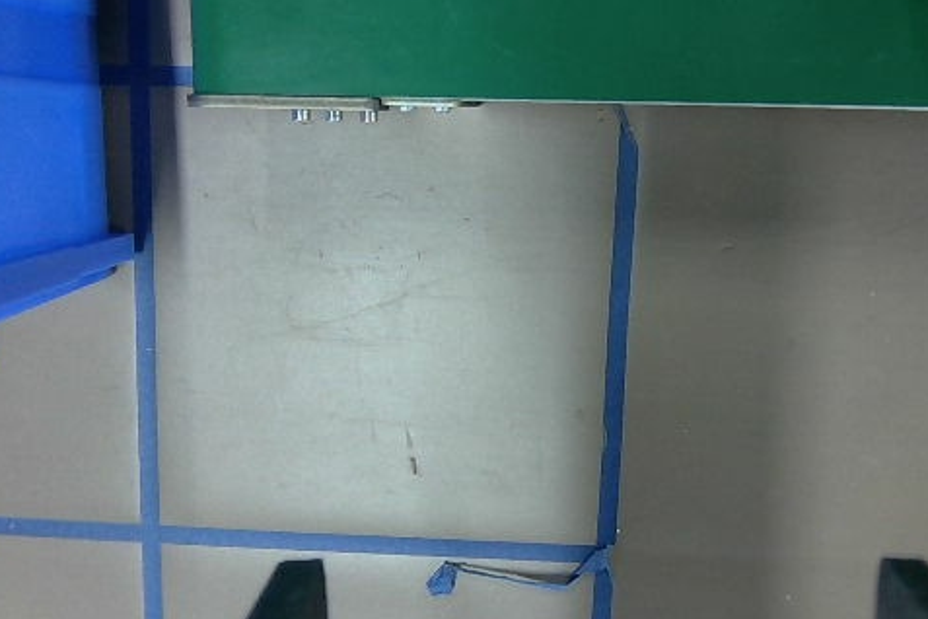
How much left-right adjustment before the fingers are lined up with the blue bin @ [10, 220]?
22.6 cm to the left
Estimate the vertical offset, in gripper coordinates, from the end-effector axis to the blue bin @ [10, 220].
4.7 cm up
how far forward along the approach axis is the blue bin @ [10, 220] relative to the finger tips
about 20.6 cm
